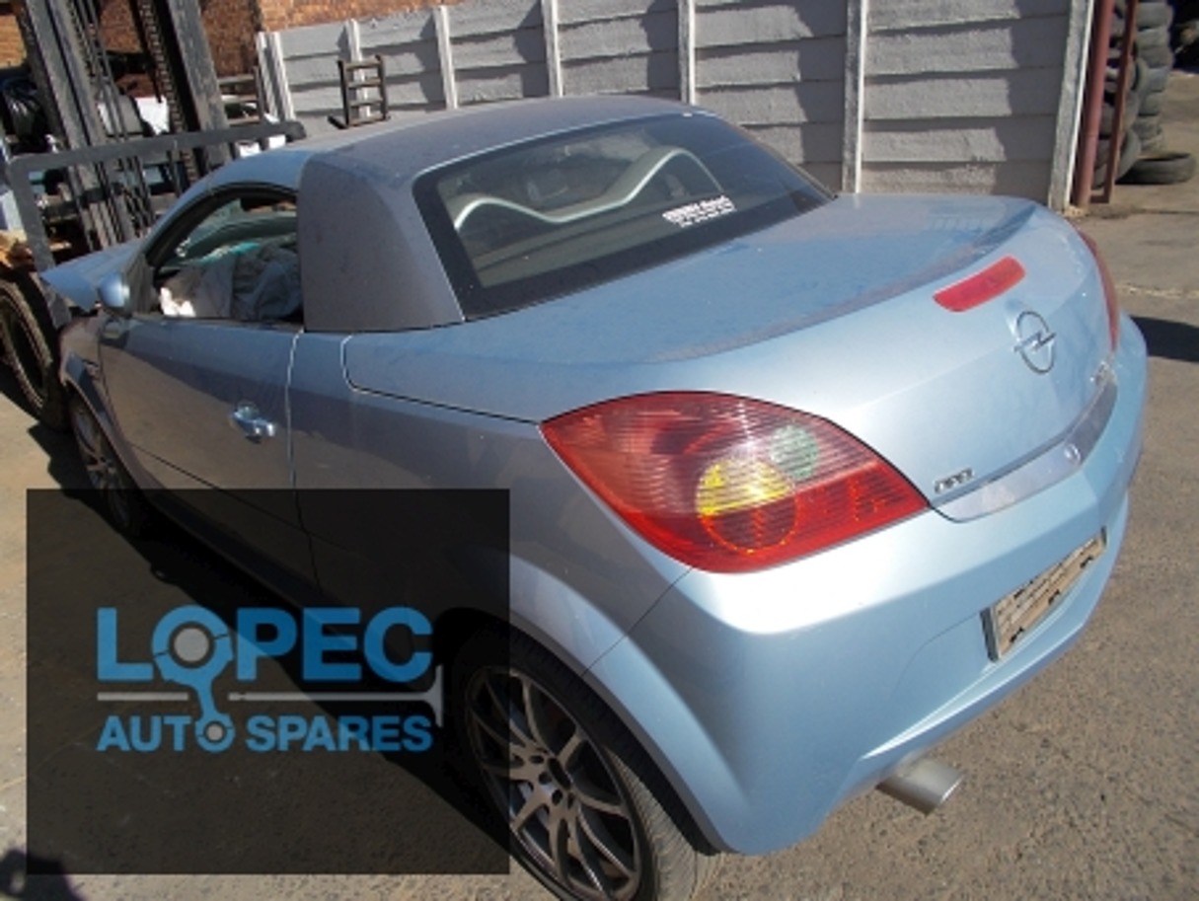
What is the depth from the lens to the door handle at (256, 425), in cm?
204.0
